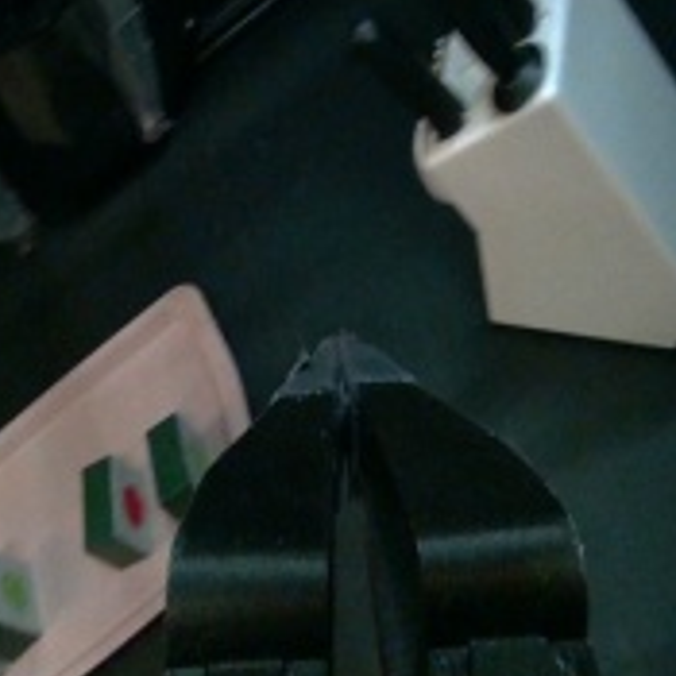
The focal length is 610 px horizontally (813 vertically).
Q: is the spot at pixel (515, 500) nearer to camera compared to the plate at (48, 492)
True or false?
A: True.
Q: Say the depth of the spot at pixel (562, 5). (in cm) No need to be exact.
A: Around 23 centimetres.
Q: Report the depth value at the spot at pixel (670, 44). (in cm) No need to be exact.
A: Close to 37 centimetres.
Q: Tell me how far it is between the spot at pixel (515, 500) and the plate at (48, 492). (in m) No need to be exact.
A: 0.39 metres or so.
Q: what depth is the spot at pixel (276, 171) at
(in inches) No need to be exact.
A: About 18 inches from the camera.
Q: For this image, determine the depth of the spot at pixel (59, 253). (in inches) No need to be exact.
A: Somewhere near 20 inches.
